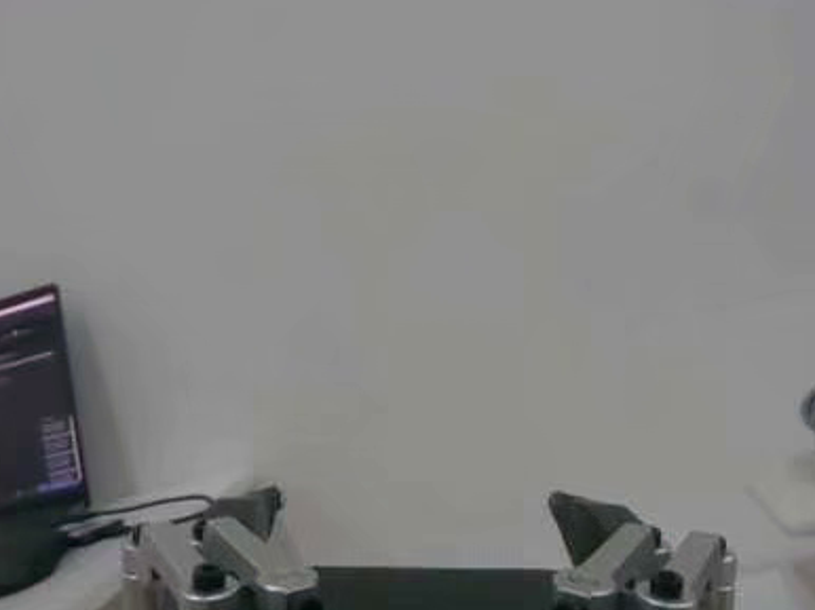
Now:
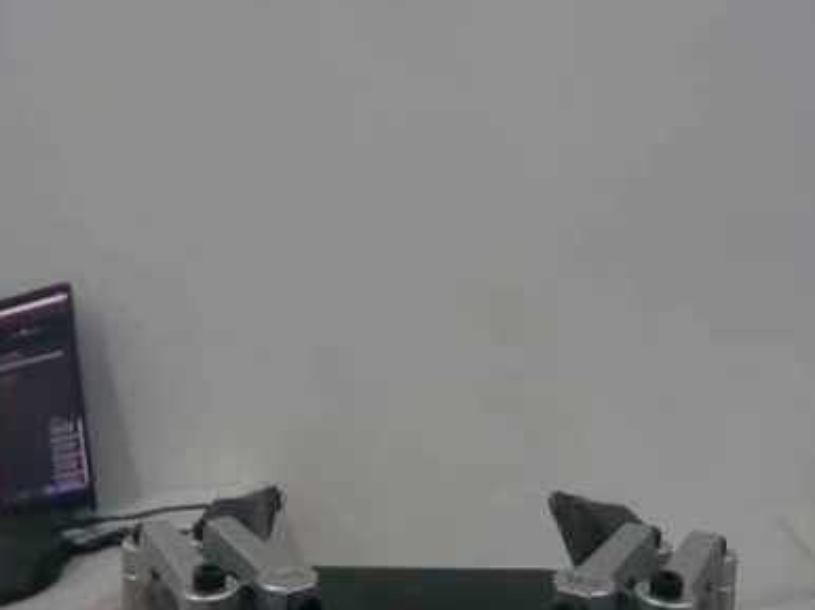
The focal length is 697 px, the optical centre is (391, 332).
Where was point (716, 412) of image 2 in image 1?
[691, 390]
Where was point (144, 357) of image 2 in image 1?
[133, 355]
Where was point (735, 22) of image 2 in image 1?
[699, 11]
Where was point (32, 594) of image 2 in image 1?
[30, 584]
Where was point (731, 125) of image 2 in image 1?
[698, 111]
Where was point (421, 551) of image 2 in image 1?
[410, 536]
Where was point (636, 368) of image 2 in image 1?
[613, 350]
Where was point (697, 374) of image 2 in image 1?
[672, 354]
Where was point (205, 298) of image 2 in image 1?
[192, 295]
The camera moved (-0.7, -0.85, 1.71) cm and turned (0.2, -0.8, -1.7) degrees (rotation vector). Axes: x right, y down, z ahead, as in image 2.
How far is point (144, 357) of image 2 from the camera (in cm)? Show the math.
Same point in image 1: (133, 355)
Lens distortion: small
With the camera's turn undone = (133, 355) rotated by (-0.2, 0.8, 1.7) degrees = (143, 350)
Disparity in y = 350 - 357 = -7 px, too small to triangulate
Estimated depth ≈ 79.6 cm
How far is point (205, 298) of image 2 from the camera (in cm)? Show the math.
Same point in image 1: (192, 295)
Lens distortion: small
With the camera's turn undone = (192, 295) rotated by (-0.2, 0.8, 1.7) degrees = (204, 292)
Disparity in y = 292 - 298 = -6 px, too small to triangulate
Estimated depth ≈ 77.6 cm
